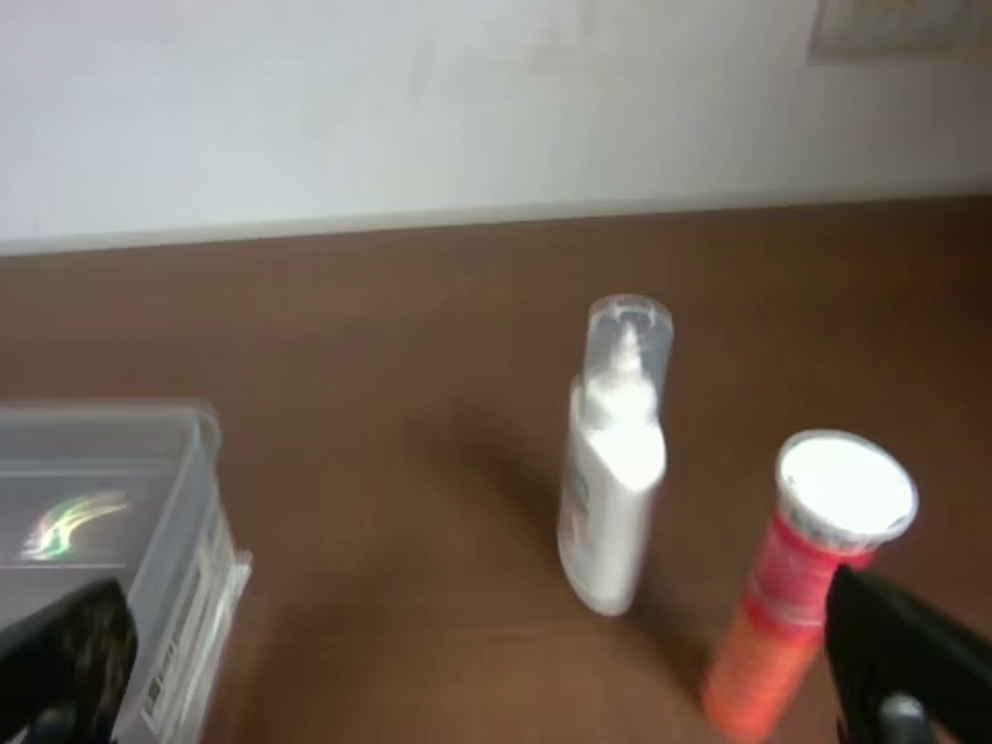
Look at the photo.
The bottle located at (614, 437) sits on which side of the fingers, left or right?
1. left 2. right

2.

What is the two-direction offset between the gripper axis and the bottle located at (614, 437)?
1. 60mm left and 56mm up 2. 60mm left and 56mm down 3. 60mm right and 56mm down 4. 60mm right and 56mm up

3.

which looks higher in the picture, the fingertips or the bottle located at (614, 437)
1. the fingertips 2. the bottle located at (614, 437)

2.

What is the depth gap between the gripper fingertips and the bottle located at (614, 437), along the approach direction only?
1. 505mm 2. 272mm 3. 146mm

3.

